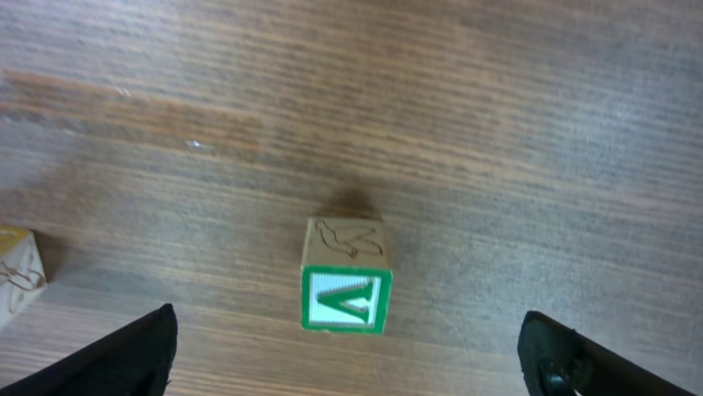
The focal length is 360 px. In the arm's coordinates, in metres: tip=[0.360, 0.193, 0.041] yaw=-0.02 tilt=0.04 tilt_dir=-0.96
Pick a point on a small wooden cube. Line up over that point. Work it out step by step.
Small wooden cube: pixel (347, 274)
Spot straight below the gripper: (346, 275)
Gap right in the picture ≈ 0.000 m
Gap up in the picture ≈ 0.000 m
Picture right, in the arm's axes = (cos(yaw), sin(yaw)) = (cos(-0.02), sin(-0.02)) = (1.000, -0.020)
Picture up, in the arm's axes = (-sin(yaw), cos(yaw)) = (0.020, 1.000)
Move = gap right × picture right + gap up × picture up = 0.000 × (1.000, -0.020) + 0.000 × (0.020, 1.000) = (0.000, 0.000) m
Goal = tip + move = (0.360, 0.193) + (0.000, 0.000) = (0.360, 0.193) m
Length of the move = √(0.000² + 0.000²) = 0.000 m
Lined up before the move (within 0.02 m)? 0.000 < 0.02, so yes
